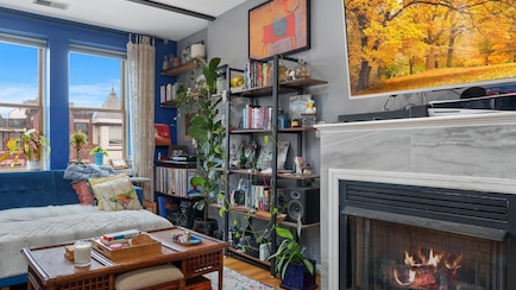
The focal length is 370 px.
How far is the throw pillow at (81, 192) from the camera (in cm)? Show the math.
Endpoints: (79, 180), (88, 205)
Real size ≈ 28.4 cm
Apparent size = √((88 - 79)² + (205 - 180)²) = 27 px
Distance from the camera = focal length · real size / apparent size = 370 · 28.4 / 27 = 389.2 cm
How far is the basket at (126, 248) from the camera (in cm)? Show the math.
Endpoints: (94, 248), (161, 242)
Real size ≈ 38.5 cm
Apparent size = √((161 - 94)² + (248 - 242)²) = 67 px
Distance from the camera = focal length · real size / apparent size = 370 · 38.5 / 67 = 212.6 cm
